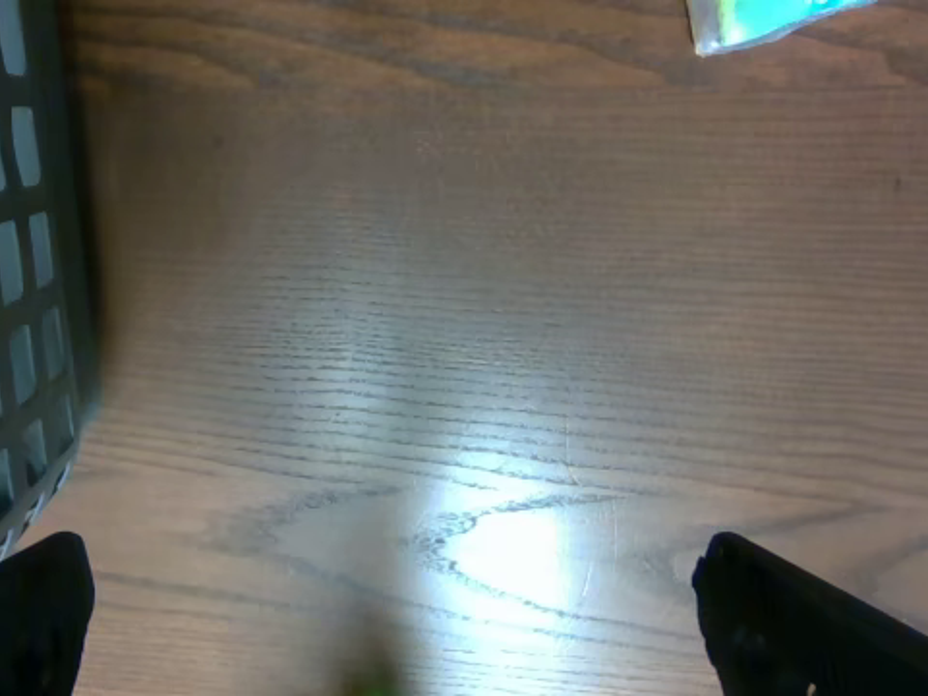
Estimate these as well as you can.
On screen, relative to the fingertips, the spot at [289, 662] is lower.
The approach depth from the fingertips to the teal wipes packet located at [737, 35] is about 0.16 m.
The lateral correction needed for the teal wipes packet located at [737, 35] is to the right.
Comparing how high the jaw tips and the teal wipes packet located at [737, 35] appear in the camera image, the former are lower.
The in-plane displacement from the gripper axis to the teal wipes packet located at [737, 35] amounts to 0.12 m to the right and 0.08 m up.
